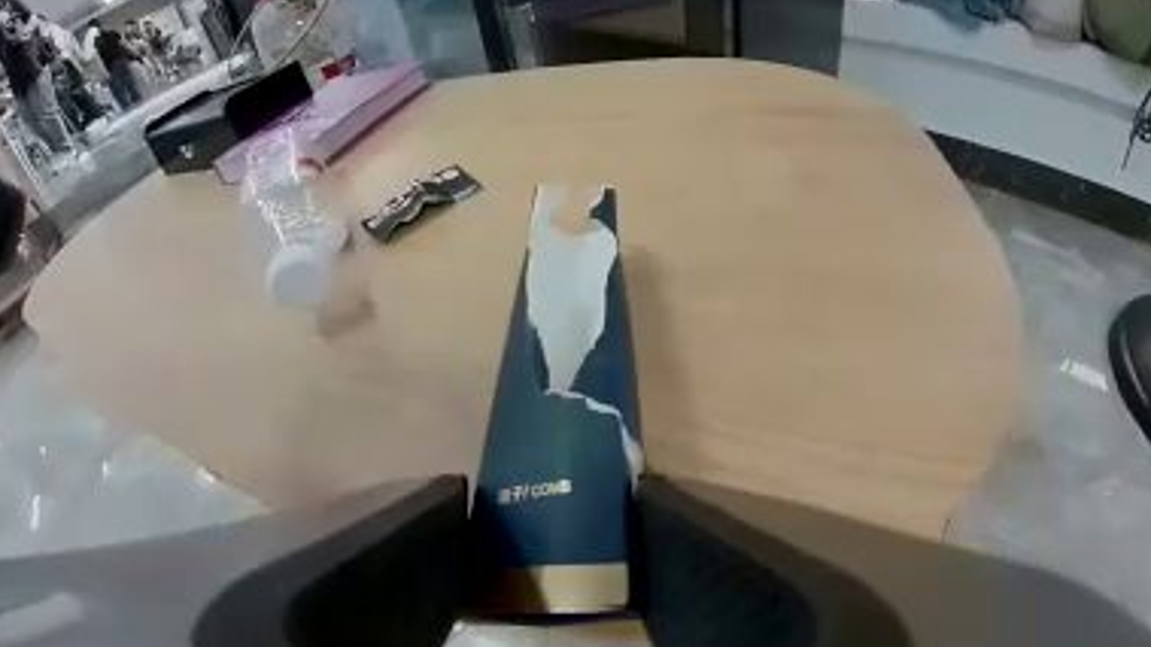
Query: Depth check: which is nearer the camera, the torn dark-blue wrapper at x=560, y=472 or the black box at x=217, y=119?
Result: torn dark-blue wrapper
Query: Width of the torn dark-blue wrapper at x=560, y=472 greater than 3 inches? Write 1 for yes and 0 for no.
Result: 0
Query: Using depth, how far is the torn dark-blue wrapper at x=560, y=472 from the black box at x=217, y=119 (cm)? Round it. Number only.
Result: 59
